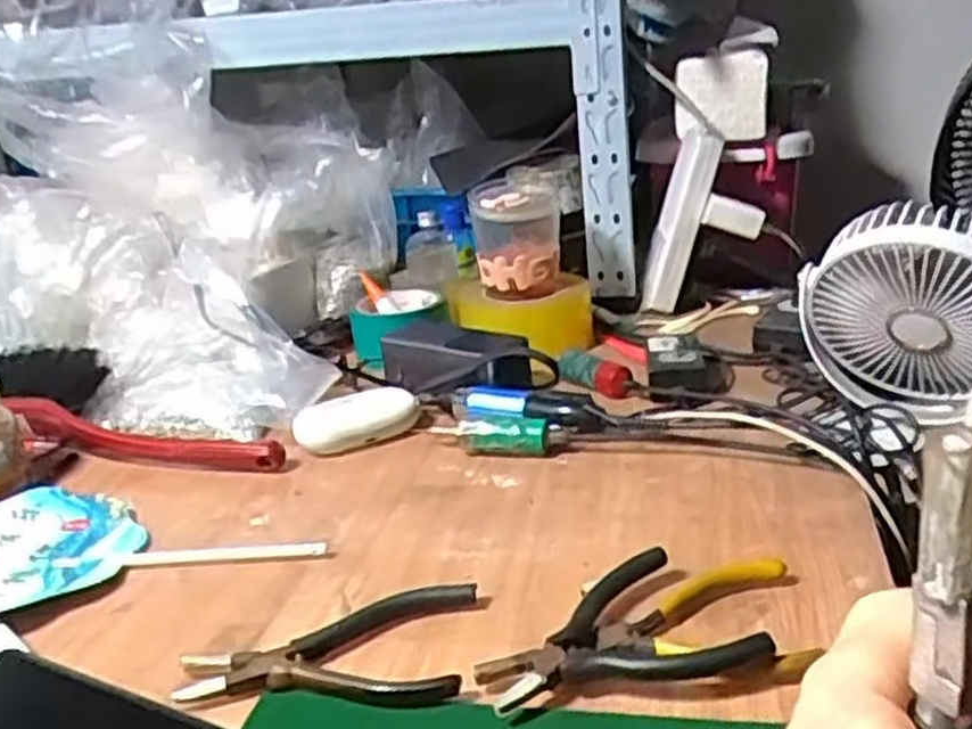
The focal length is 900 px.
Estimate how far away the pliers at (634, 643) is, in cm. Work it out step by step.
Opposite edges: (478, 684), (764, 631)
Real size across the line of sight ≈ 13.6 cm
Size in the image = sqrt((764 - 478)^2 + (684 - 631)^2) = 291 px
Distance from the camera = focal length * real size / size in the image = 900 * 13.6 / 291 = 42.1 cm
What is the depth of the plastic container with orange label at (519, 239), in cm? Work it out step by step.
Opposite edges: (506, 178), (506, 300)
Real size across the line of sight ≈ 10.9 cm
Size in the image = 300 - 178 = 122 px
Distance from the camera = focal length * real size / size in the image = 900 * 10.9 / 122 = 80.4 cm
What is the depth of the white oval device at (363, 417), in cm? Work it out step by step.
Opposite edges: (293, 437), (420, 403)
Real size across the line of sight ≈ 9.6 cm
Size in the image = sqrt((420 - 293)^2 + (437 - 403)^2) = 131 px
Distance from the camera = focal length * real size / size in the image = 900 * 9.6 / 131 = 66.0 cm
